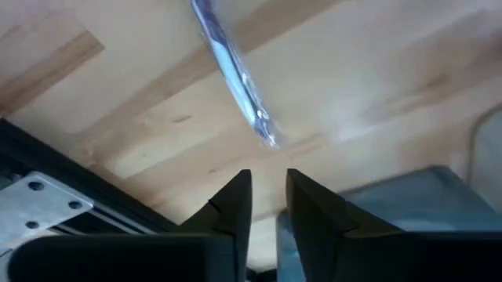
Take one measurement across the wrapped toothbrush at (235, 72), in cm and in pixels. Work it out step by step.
True size ≈ 1.4 cm
Edges: (224, 78), (245, 68)
Size in pixels = √((245 - 224)² + (78 - 68)²) = 23 px
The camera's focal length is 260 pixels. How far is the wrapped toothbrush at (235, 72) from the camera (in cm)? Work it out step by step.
Depth = focal length × true size / size in pixels = 260 × 1.4 / 23 = 15.8 cm
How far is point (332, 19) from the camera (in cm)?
13.8
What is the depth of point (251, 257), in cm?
33.7
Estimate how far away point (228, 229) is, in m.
0.061
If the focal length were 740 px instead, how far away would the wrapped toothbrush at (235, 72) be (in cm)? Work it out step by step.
Depth = focal length × true size / size in pixels = 740 × 1.4 / 23 = 45.0 cm
